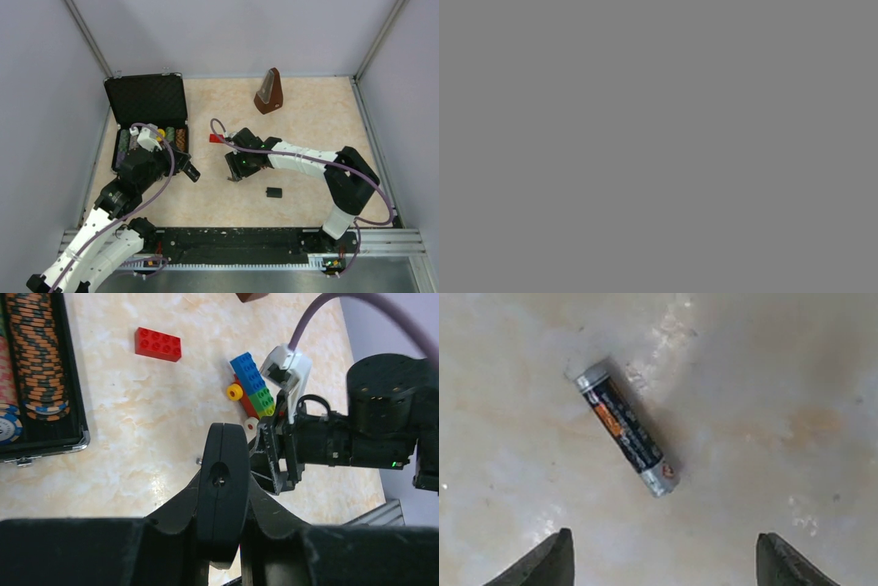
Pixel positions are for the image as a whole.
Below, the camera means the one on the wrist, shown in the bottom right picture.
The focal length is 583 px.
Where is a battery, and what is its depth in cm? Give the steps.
Pixel: (628, 446)
Edges: (588, 367), (664, 493)
Span in the image = sqrt((664 - 588)^2 + (493 - 367)^2) = 147 px
Actual span ≈ 4.4 cm
Distance = focal length * actual span / span in the image = 583 * 4.4 / 147 = 17.5 cm
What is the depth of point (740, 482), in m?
0.175
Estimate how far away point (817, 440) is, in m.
0.164
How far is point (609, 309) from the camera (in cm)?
16.2
